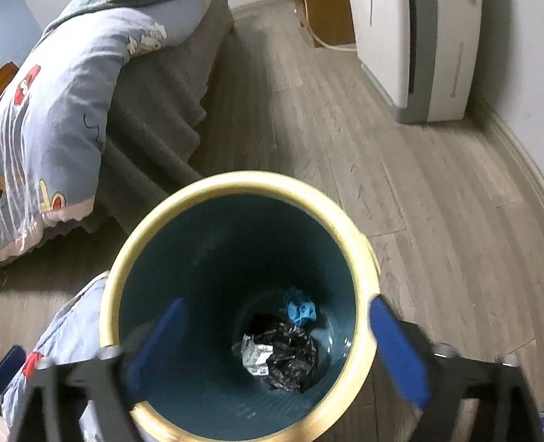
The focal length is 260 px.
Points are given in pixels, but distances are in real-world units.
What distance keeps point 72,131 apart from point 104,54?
0.099 m

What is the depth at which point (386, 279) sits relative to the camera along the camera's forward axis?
413 mm

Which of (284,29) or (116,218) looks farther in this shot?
(284,29)

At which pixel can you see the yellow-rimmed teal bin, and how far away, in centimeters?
(146, 251), 25.5 centimeters

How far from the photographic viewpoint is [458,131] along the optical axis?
1.767 feet

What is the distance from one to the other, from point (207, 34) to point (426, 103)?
800 mm

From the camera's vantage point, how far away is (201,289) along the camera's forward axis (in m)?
0.343

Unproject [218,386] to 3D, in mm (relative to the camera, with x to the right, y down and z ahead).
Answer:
(-75, 225, 293)

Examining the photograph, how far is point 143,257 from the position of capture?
0.253 metres

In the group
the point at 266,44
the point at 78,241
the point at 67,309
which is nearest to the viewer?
the point at 67,309

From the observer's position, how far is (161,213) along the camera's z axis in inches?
10.14

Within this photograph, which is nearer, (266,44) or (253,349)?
(253,349)

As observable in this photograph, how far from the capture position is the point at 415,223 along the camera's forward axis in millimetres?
451

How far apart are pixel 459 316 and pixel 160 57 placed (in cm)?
76.0

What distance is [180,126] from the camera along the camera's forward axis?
476 millimetres

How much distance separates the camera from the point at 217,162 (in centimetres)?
68.4

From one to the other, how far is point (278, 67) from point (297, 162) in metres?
0.588

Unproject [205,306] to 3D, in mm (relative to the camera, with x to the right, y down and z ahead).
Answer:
(-100, 127, 361)
